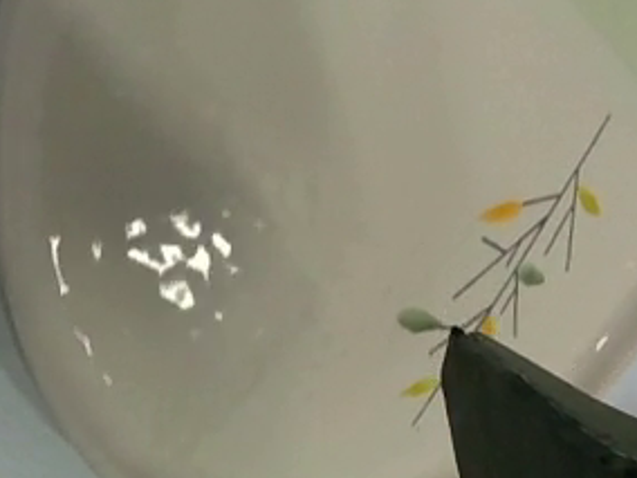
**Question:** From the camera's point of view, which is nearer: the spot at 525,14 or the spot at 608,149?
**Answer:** The spot at 525,14

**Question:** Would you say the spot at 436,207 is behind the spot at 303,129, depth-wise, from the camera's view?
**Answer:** Yes

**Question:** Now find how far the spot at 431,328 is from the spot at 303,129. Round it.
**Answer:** 7 centimeters

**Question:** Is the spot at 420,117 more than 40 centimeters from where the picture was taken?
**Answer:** No

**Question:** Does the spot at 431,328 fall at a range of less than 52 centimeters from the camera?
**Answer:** Yes

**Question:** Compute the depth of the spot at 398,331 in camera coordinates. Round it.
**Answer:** 23 centimeters

